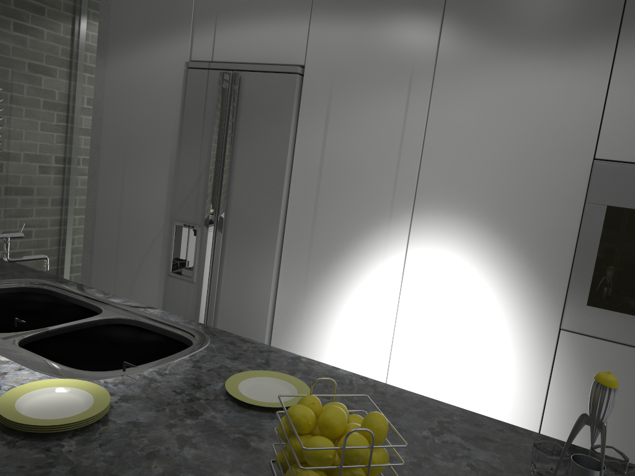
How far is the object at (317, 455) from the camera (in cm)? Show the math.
Edge pixels: (302, 452), (335, 452)
Physical span ~ 5.7 cm
Apparent span = 335 - 302 = 33 px
Focal length ~ 550 px
Depth = focal length * physical span / apparent span = 550 * 5.7 / 33 = 95.0 cm
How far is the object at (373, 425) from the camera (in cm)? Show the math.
Edge pixels: (376, 411), (376, 445)
Physical span ~ 6.2 cm
Apparent span = 445 - 411 = 34 px
Depth = focal length * physical span / apparent span = 550 * 6.2 / 34 = 100.3 cm
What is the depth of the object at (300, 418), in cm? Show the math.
Edge pixels: (301, 404), (301, 434)
Physical span ~ 5.4 cm
Apparent span = 434 - 404 = 30 px
Depth = focal length * physical span / apparent span = 550 * 5.4 / 30 = 99.0 cm
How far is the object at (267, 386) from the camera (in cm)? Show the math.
Edge pixels: (224, 384), (309, 392)
Physical span ~ 21.6 cm
Apparent span = sqrt((309 - 224)**2 + (392 - 384)**2) = 85 px
Depth = focal length * physical span / apparent span = 550 * 21.6 / 85 = 139.8 cm
